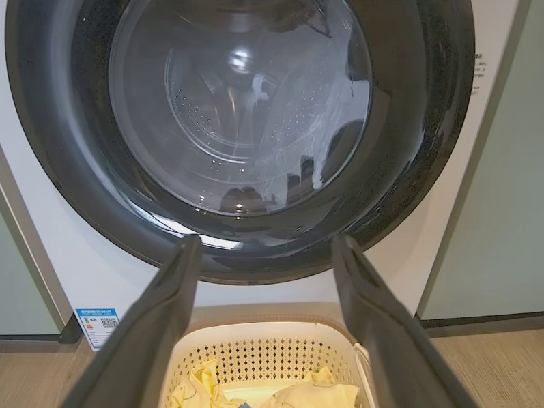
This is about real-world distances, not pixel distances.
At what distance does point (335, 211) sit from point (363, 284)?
1.152ft

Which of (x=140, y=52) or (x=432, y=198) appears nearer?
(x=140, y=52)

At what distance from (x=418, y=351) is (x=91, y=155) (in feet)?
1.34

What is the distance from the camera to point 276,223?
44.5cm

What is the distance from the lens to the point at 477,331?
681 millimetres

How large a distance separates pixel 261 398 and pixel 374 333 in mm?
559

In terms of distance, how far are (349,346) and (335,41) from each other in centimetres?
40.8

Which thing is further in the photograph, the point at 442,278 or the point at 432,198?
the point at 442,278

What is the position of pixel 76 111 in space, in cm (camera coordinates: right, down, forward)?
(-21.5, -10.2, 36.0)

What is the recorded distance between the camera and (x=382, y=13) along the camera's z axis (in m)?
0.32

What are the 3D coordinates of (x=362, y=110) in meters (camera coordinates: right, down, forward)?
(0.102, -0.106, 0.377)

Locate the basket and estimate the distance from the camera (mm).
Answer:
(269, 351), 558 mm

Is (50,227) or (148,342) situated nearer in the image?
(148,342)

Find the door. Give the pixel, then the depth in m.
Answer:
[420,164], 0.382 m

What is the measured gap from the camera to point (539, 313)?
0.64m

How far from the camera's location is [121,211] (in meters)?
0.42

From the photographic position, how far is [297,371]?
57.0cm

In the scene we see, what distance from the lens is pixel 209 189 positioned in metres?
0.44

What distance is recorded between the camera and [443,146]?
0.36 m
